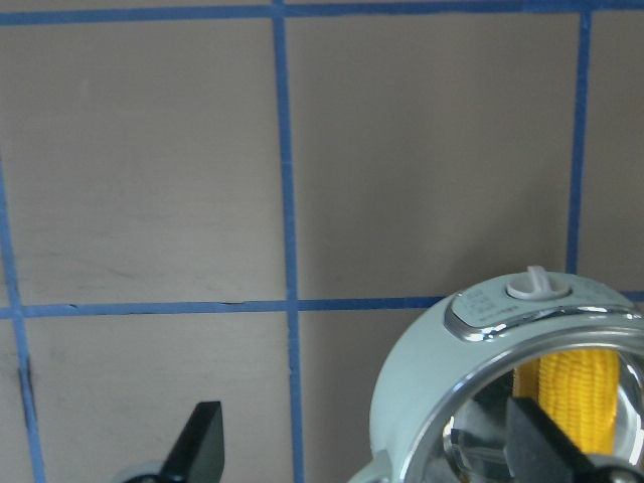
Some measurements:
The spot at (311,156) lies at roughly 37.8 centimetres from the camera.
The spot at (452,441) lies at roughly 36.6 centimetres from the camera.
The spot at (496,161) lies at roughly 37.9 centimetres from the camera.
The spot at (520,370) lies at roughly 33.9 centimetres from the camera.
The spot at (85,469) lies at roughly 42.2 centimetres from the camera.
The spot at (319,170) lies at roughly 37.9 centimetres from the camera.
